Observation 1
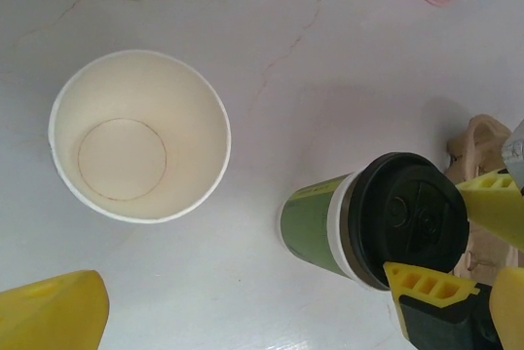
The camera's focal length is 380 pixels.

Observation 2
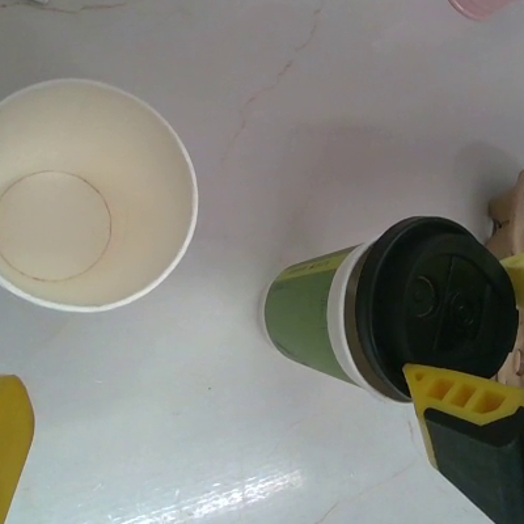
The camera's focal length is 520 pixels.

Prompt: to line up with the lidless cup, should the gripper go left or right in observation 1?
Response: left

